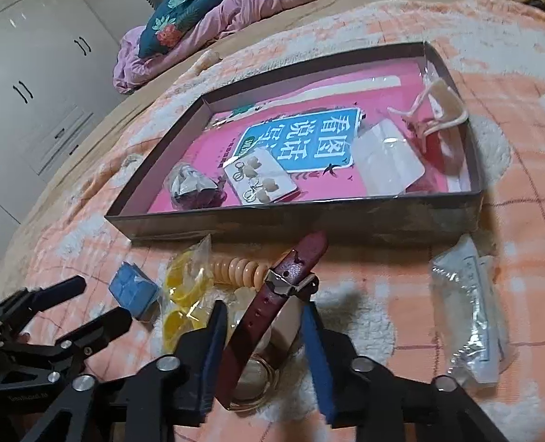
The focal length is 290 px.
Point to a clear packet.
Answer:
(471, 315)

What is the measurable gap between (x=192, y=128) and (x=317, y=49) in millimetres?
266

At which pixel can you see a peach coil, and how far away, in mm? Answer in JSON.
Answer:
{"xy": [237, 271], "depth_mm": 169}

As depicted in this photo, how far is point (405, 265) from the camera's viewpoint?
140mm

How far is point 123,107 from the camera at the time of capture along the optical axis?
1.224 metres

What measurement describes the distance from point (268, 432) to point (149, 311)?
0.441 ft

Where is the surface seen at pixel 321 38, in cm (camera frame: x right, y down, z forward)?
(10.1, -37.4, 48.8)

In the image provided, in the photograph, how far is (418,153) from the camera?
16.1cm

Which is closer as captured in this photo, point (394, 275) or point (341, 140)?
point (394, 275)

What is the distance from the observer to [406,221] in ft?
0.418

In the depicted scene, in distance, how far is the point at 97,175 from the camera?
1.487 feet

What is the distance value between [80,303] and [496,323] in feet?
1.167

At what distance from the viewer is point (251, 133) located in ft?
0.947

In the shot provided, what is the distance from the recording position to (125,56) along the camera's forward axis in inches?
55.76

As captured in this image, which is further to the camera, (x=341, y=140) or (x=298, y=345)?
(x=341, y=140)

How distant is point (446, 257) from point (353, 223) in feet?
0.170

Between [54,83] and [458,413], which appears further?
[54,83]

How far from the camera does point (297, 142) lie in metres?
0.244

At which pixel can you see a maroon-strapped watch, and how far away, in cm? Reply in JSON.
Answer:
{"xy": [267, 306], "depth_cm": 11.8}

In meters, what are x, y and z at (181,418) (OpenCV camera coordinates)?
(-0.024, 0.051, 0.058)
